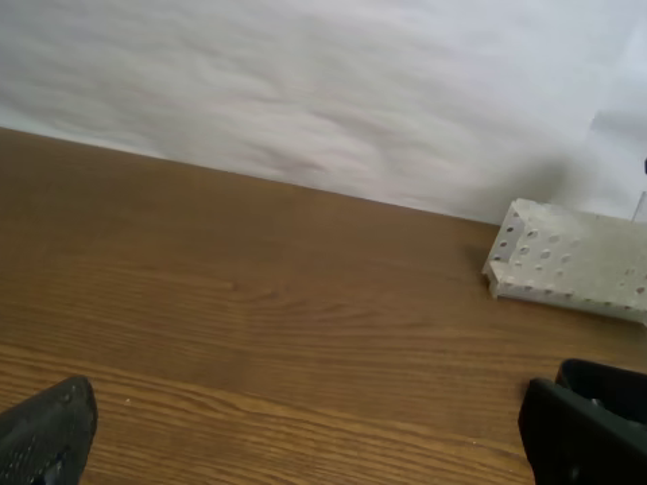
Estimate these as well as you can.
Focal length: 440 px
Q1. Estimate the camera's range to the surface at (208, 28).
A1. approx. 21.1 in

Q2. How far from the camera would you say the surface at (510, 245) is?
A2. approx. 18.2 in

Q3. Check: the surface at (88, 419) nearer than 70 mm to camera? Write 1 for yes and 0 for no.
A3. 0

